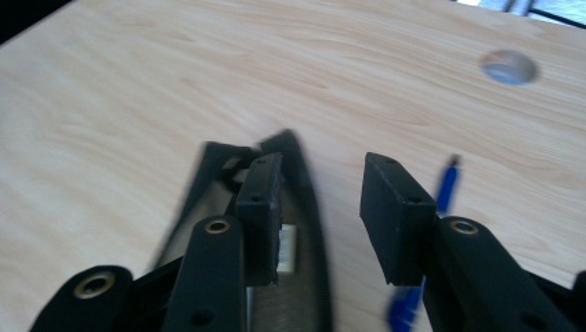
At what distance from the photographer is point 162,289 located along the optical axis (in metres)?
0.064

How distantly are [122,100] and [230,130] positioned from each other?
5.17 inches

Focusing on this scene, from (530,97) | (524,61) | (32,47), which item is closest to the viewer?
(530,97)

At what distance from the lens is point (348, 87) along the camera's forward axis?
0.950ft

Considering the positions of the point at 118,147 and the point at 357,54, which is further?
the point at 357,54

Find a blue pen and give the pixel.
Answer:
[442,201]

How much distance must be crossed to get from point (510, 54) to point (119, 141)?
0.387 metres

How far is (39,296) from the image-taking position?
0.213 m

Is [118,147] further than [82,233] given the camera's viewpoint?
Yes

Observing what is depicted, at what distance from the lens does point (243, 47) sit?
0.339 m

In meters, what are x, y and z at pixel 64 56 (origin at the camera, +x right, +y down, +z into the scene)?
(-0.280, -0.135, 0.366)

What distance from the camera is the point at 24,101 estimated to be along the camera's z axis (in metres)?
0.328

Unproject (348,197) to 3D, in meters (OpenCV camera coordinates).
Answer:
(0.043, 0.024, 0.230)

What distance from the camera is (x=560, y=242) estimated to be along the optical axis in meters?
0.197

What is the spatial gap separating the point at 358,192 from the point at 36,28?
0.483 m

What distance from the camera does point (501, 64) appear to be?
28.8cm

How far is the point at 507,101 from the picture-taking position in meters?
0.262

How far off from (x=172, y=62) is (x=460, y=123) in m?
0.302
